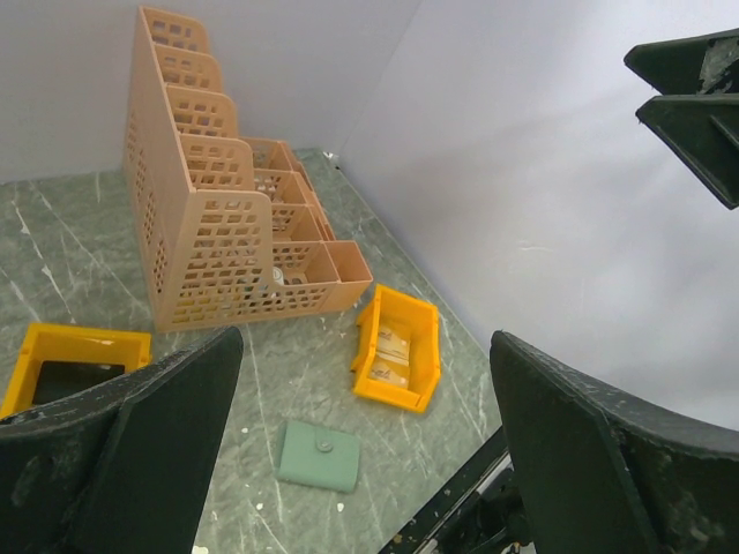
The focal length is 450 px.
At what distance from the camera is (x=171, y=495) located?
0.109m

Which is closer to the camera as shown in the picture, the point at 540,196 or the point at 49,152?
the point at 49,152

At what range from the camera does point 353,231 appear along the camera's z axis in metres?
0.926

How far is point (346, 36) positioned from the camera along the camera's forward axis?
79.6 cm

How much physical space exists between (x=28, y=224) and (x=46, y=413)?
68.6 cm

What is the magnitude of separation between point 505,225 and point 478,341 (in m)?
0.254

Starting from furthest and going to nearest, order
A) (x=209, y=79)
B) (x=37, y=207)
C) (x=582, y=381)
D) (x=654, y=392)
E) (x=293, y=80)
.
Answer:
(x=293, y=80) > (x=654, y=392) > (x=37, y=207) > (x=209, y=79) > (x=582, y=381)

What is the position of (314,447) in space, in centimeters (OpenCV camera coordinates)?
(-7.0, 22.0, 59.4)

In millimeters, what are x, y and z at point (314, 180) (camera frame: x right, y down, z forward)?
(-114, -211, 964)

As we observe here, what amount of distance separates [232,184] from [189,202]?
0.119 metres

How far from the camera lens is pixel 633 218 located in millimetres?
683

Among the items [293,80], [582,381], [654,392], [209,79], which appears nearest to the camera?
[582,381]

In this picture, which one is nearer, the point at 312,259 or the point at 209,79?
the point at 209,79

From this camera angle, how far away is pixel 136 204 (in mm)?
659

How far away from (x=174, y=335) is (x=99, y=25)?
40.4cm

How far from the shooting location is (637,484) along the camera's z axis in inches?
2.95

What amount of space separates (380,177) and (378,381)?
49.7cm

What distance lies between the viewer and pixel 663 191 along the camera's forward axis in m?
0.647

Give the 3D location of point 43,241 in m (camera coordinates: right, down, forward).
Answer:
(-0.446, -0.052, 0.614)

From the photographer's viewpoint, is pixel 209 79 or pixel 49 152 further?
pixel 49 152

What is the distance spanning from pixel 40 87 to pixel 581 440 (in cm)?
72.2

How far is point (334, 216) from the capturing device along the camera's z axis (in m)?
0.923

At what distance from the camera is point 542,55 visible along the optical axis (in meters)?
0.706
